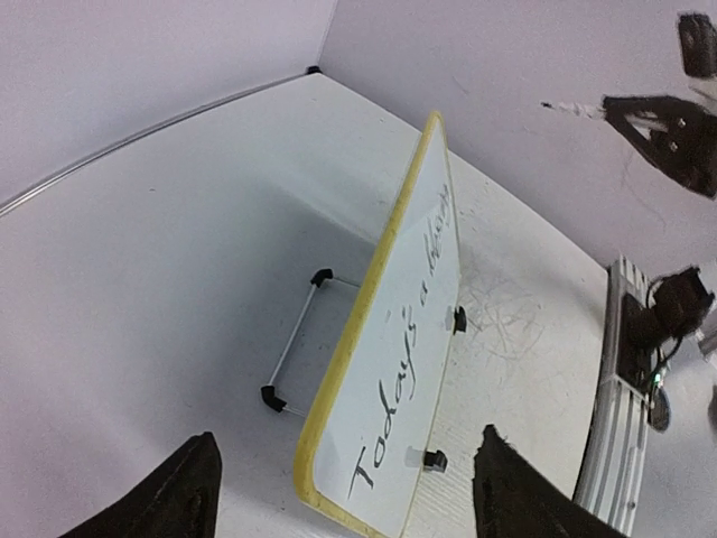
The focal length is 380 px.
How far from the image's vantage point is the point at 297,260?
413mm

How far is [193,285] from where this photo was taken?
0.355 metres

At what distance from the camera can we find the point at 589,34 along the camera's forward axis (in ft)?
1.484

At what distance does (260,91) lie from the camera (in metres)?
0.623

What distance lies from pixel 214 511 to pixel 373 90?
30.74 inches

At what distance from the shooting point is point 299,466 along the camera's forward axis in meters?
0.113

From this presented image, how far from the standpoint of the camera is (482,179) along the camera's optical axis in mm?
645

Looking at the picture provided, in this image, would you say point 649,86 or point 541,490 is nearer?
point 541,490

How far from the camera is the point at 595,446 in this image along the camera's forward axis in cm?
35.9

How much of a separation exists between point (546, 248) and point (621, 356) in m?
0.219

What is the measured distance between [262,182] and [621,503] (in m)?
0.605

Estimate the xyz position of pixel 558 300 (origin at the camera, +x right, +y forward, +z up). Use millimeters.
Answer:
(311, 507, -58)

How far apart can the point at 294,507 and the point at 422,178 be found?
263mm

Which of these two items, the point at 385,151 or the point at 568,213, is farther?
the point at 568,213

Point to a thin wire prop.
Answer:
(290, 336)

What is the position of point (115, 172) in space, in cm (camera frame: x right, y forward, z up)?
(-29.6, 41.4, 11.4)

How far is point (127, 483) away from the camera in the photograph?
227 mm

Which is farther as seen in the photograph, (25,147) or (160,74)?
(160,74)
